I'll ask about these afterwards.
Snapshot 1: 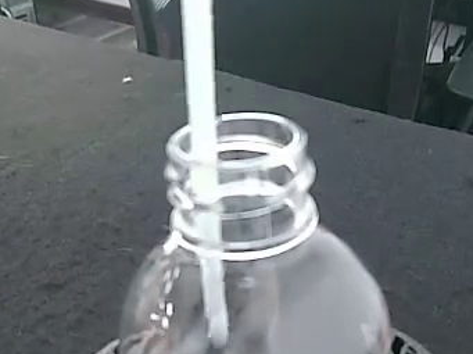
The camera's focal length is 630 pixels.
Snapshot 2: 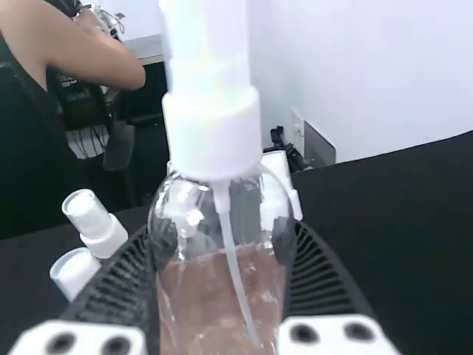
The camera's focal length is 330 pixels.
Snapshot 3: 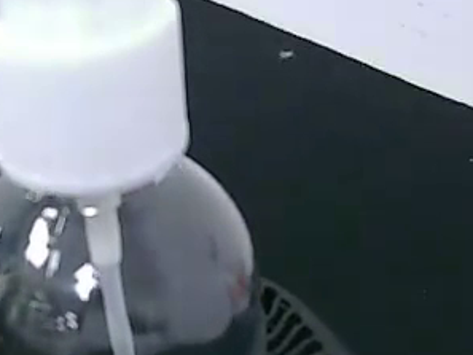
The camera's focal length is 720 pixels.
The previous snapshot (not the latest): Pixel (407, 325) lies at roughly 239 mm from the camera.
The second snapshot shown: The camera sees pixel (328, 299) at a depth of 89 mm.
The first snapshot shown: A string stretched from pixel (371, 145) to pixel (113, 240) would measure 176 mm.
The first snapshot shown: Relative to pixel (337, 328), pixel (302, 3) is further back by 711 mm.
